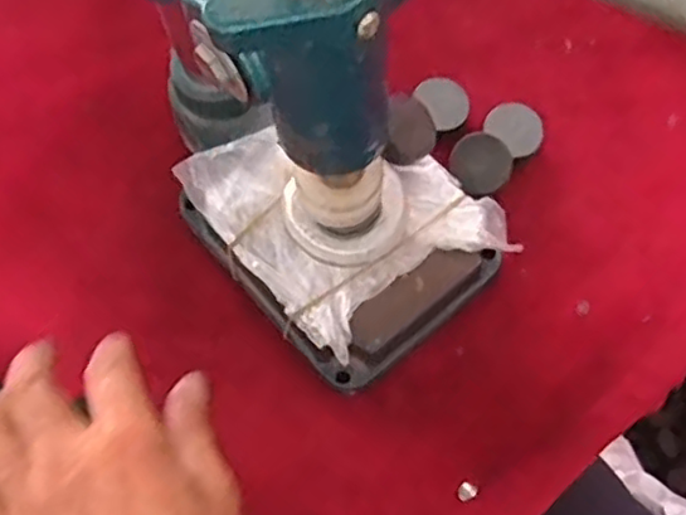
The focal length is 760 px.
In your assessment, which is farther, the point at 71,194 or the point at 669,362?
the point at 71,194

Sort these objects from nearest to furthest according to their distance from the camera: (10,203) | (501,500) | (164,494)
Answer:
(164,494) → (501,500) → (10,203)

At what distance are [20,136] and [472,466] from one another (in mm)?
317

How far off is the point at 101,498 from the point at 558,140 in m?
0.299

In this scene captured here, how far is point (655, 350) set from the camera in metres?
0.389

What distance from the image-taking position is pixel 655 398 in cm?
37.8

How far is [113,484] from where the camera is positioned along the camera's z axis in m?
0.287

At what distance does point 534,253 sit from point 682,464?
1.719 ft

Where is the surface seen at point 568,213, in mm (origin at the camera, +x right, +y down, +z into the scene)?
(126, -23, 417)

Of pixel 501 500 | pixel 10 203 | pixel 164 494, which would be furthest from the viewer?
pixel 10 203

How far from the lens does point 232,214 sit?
0.386 m

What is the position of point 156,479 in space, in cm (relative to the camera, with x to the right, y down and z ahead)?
(-7.2, 8.7, 29.4)

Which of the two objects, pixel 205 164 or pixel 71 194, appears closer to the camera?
pixel 205 164

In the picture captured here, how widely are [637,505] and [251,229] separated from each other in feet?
1.256

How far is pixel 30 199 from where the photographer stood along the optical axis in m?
0.446

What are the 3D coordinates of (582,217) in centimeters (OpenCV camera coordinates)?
(13.4, -2.1, 41.7)

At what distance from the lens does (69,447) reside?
299mm

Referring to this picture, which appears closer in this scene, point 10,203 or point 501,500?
point 501,500

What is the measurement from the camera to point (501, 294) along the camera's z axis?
40.5cm

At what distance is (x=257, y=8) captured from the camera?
21.7 cm

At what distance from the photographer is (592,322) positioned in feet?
1.307

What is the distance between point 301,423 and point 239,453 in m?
0.034

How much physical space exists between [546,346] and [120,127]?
0.272 meters
